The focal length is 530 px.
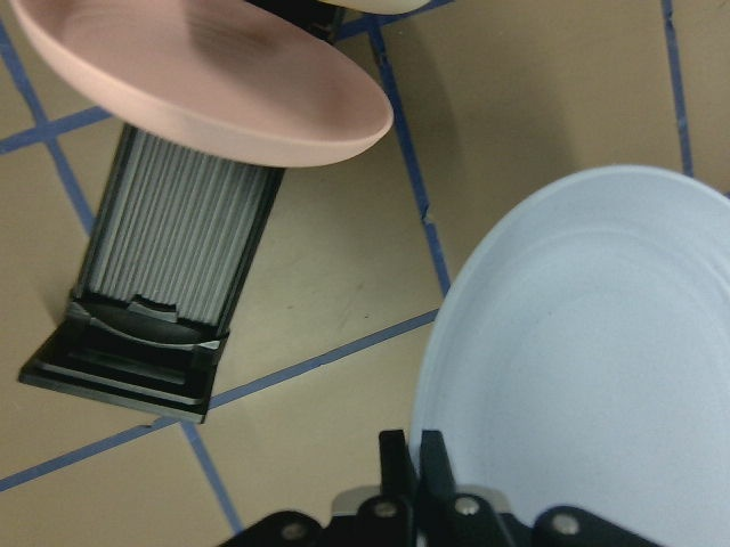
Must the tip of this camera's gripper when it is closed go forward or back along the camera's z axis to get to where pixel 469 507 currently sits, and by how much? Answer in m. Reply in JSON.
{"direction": "back", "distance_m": 0.048}

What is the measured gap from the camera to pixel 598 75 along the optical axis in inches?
17.14

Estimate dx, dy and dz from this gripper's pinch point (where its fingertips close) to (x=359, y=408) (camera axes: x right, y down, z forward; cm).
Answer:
(-2.0, 6.1, 30.9)

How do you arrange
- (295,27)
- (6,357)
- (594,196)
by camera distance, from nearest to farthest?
1. (594,196)
2. (295,27)
3. (6,357)

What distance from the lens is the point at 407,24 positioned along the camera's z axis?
15.61 inches

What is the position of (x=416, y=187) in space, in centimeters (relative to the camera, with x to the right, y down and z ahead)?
(4.0, -7.2, 42.9)

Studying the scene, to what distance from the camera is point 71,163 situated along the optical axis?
1.225ft

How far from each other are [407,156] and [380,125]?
0.422ft

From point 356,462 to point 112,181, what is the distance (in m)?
0.310

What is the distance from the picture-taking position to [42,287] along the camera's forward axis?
1.279 ft

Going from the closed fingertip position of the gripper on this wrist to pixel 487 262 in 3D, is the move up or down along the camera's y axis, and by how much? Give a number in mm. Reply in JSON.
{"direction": "up", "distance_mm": 62}

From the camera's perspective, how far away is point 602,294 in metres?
0.215

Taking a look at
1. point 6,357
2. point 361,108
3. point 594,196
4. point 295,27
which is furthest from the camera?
point 6,357

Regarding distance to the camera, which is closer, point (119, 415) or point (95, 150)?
point (95, 150)

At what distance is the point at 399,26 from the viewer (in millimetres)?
396

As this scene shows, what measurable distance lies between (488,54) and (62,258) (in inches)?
14.08

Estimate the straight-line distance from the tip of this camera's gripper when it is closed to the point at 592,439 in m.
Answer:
0.098

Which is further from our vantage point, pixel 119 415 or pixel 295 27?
pixel 119 415

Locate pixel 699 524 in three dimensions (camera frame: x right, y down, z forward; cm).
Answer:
(13.0, 9.8, 20.6)

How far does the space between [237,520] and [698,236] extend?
0.429 metres

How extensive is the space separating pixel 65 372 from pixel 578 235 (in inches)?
12.34

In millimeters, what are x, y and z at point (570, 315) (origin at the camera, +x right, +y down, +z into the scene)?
(82, 16, 214)

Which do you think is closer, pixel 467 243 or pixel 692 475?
pixel 692 475

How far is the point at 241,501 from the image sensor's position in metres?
0.468

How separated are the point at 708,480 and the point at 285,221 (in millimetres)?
313

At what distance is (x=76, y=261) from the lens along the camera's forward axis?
0.390 metres

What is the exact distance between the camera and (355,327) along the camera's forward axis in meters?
0.449
